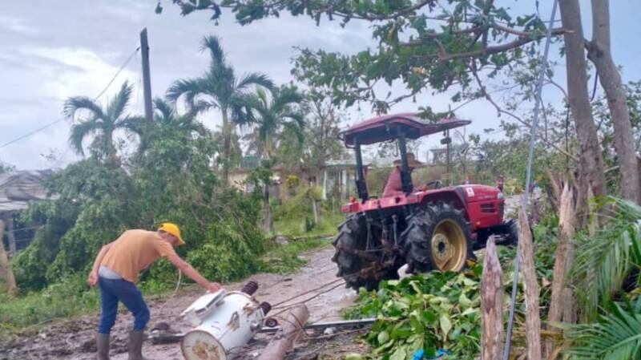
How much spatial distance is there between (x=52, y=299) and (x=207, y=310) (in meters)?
5.84

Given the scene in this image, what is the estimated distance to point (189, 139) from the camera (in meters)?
12.3

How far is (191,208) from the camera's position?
12.0 meters

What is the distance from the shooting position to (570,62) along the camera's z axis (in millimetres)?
5637

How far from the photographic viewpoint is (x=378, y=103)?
6.52 m

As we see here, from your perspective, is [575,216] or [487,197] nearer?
[575,216]

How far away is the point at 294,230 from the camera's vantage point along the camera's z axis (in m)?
20.3

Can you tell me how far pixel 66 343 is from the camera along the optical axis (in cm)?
706

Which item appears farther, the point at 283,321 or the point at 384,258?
the point at 384,258

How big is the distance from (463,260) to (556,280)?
14.5ft

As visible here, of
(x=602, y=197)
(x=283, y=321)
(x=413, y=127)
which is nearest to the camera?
(x=602, y=197)

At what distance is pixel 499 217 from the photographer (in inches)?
376

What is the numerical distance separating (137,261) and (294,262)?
719cm

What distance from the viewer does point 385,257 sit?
789cm

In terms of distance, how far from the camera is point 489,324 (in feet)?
9.66

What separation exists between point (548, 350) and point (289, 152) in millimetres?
23016

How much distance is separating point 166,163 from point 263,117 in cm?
545

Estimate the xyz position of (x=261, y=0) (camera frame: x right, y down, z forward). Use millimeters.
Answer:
(-598, -1821, 5797)

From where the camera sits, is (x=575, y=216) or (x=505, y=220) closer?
(x=575, y=216)

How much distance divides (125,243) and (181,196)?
6.30 meters

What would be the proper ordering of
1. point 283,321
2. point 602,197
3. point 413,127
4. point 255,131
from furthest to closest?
1. point 255,131
2. point 413,127
3. point 283,321
4. point 602,197

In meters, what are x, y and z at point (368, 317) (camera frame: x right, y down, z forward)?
(0.50, 1.45, 6.01)

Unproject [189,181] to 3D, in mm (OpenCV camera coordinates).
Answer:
(-2744, 34, 11969)
